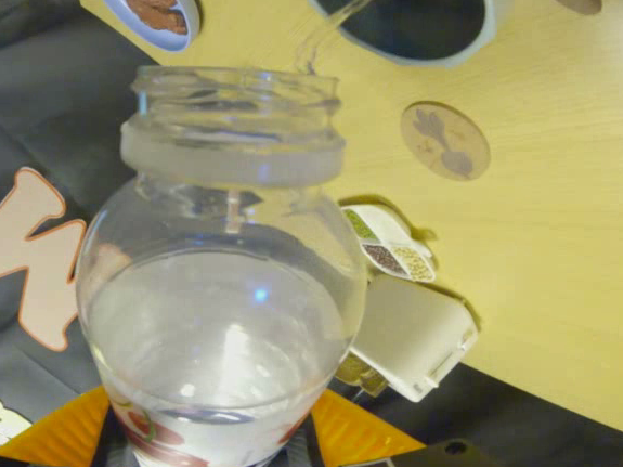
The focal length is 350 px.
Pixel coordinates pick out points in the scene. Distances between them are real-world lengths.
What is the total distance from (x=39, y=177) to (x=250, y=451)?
740 millimetres

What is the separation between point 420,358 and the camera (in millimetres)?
419

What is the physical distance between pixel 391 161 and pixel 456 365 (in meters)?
0.657

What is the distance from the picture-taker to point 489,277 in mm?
386

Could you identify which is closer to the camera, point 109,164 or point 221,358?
point 221,358

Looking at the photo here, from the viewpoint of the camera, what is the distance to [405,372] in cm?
41.2

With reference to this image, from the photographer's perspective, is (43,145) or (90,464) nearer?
(90,464)

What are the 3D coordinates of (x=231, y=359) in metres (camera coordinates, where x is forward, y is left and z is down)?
(0.067, 0.015, 0.029)

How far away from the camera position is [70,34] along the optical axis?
0.517m

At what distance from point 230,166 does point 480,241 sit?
1.147 ft

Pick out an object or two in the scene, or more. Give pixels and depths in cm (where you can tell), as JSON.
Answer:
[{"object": "bottle", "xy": [224, 306], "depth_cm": 6.6}, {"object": "counter", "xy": [593, 219]}, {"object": "coaster", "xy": [445, 140], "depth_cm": 27.2}]

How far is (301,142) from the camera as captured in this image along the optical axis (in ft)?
0.213

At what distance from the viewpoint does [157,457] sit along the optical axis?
3.38 inches

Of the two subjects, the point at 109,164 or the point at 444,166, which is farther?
the point at 109,164

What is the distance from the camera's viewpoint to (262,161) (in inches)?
2.43

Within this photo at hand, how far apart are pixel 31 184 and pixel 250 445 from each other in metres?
0.745

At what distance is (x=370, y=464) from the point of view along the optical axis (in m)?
0.074

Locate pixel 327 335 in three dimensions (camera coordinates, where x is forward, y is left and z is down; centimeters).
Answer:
(7.7, -0.5, 2.6)
